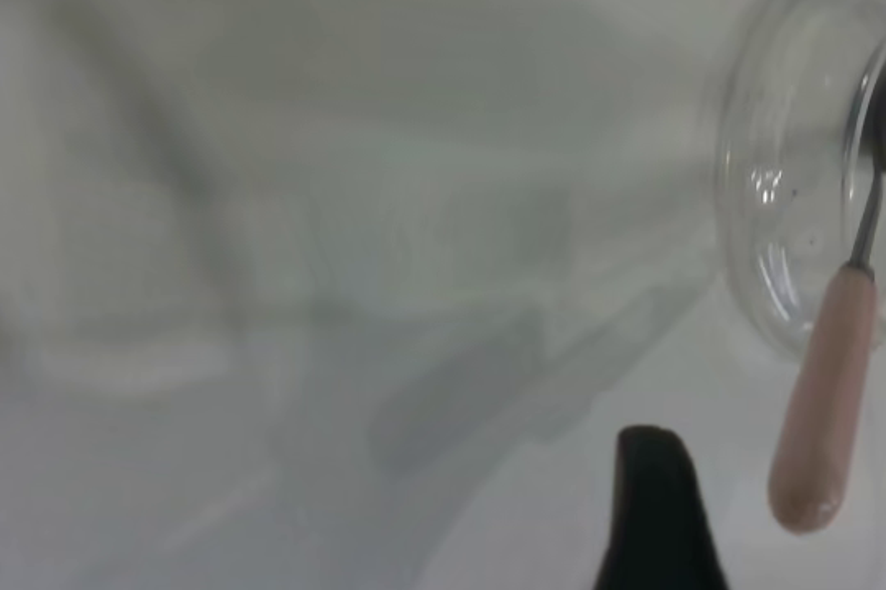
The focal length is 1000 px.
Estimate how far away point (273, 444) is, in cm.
14.5
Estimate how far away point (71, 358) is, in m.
0.124
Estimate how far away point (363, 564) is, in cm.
15.9
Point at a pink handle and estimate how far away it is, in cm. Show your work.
Pixel: (811, 461)
Endpoints: (793, 393), (858, 407)
Size in the image = √((858 − 793)² + (407 − 393)²) = 66 px
Actual size ≈ 1.0 cm
Depth = focal length × actual size / size in the image = 1000 × 1.0 / 66 = 15.2 cm
